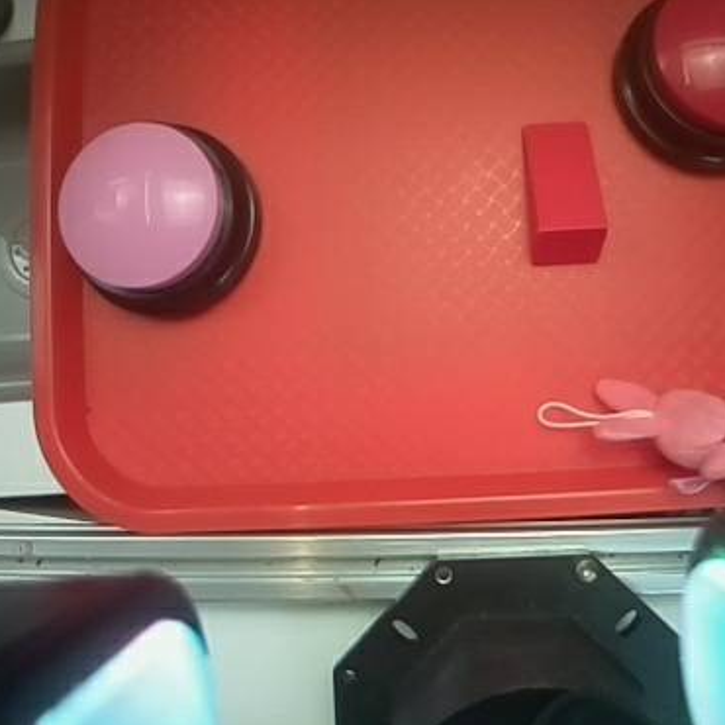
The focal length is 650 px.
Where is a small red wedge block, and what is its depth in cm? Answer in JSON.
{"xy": [561, 193], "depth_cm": 27.8}
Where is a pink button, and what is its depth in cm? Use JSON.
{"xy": [151, 212], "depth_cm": 26.0}
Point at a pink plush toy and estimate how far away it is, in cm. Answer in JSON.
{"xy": [706, 434], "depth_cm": 26.3}
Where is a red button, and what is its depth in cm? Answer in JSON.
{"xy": [718, 65], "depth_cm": 26.8}
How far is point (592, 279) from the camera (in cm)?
29.6
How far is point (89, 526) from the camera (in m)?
0.287
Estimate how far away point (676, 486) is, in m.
0.275
